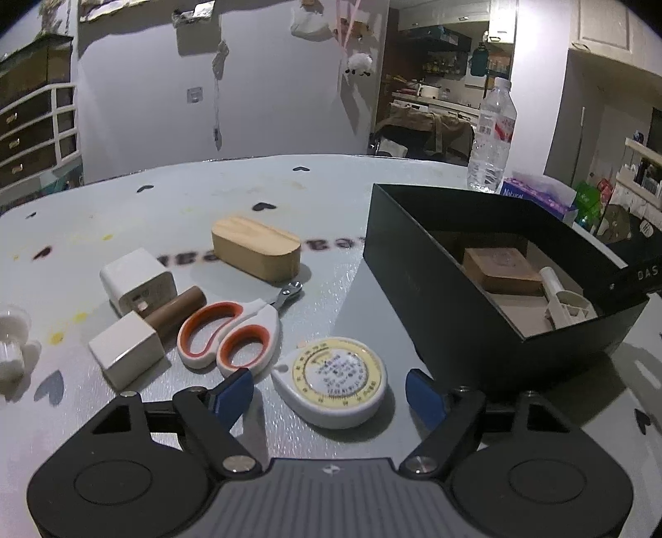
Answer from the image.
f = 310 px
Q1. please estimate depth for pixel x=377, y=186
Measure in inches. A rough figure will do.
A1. 9

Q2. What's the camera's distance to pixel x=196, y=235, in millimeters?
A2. 287

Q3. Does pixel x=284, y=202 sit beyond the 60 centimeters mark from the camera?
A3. No.

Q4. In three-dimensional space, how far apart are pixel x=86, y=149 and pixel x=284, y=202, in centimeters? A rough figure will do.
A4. 105

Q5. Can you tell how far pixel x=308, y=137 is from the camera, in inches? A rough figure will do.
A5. 41

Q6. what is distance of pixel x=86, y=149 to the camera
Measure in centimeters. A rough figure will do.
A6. 77

